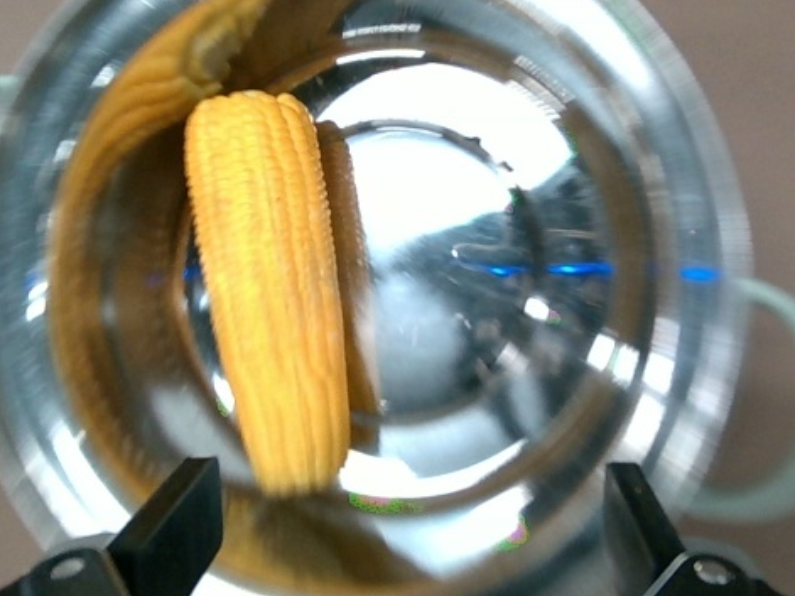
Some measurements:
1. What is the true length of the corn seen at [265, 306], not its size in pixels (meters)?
0.152 meters
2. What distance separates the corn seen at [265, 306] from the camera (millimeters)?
232 millimeters
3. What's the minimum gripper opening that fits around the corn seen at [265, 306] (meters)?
0.046 meters
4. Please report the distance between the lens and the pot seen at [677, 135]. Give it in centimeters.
18.1 centimeters
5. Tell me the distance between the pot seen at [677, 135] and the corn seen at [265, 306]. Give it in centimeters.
14.9 centimeters
